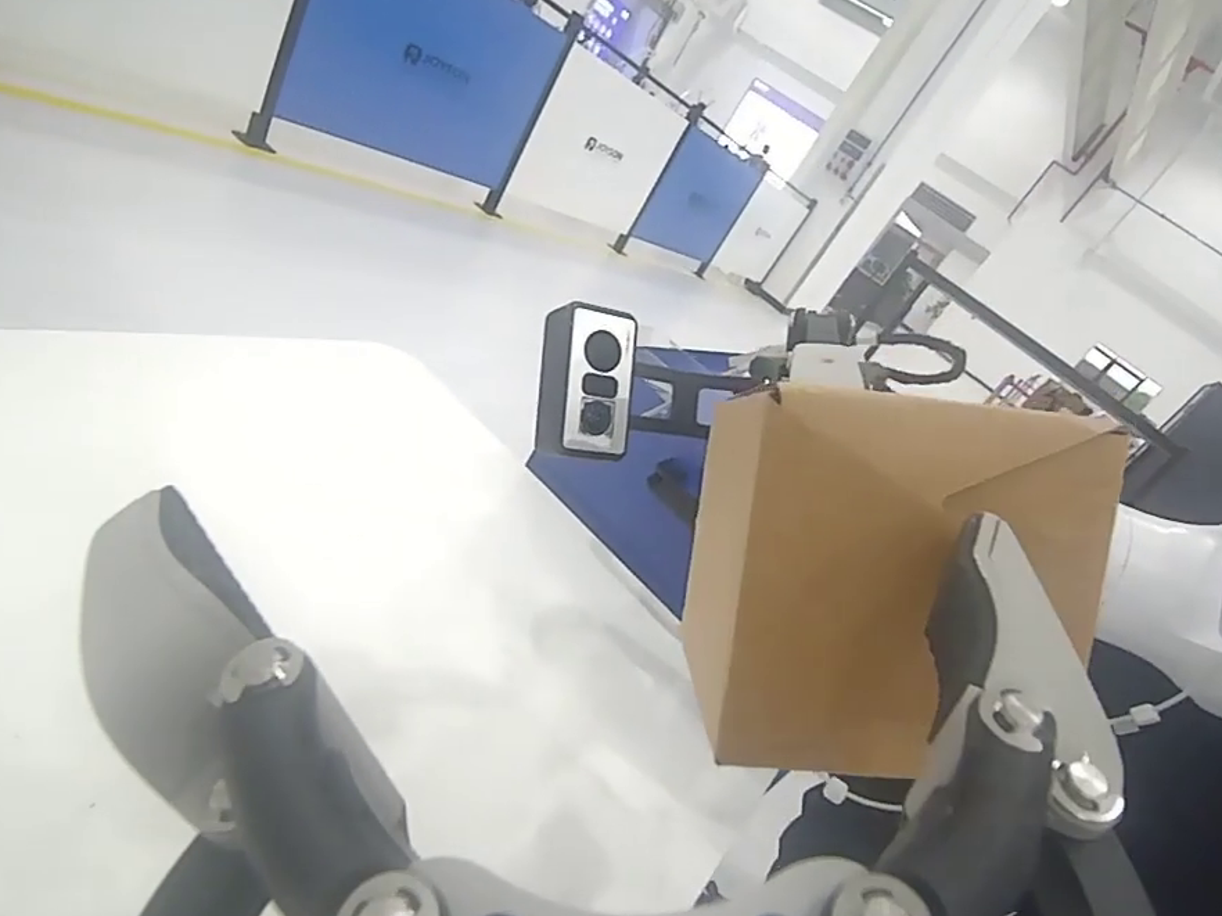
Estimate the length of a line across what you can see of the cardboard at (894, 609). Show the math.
Real span ≈ 8.4 cm
Endpoints: (873, 773), (923, 397)
Span in the image = √((923 - 873)² + (773 - 397)²) = 379 px
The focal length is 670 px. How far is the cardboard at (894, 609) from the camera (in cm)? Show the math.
Distance = focal length × real span / span in the image = 670 × 8.4 / 379 = 14.8 cm
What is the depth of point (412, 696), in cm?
41.1
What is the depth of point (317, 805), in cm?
6.9
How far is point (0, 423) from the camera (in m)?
0.392
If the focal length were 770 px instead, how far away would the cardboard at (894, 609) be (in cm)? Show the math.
Distance = focal length × real span / span in the image = 770 × 8.4 / 379 = 17.1 cm
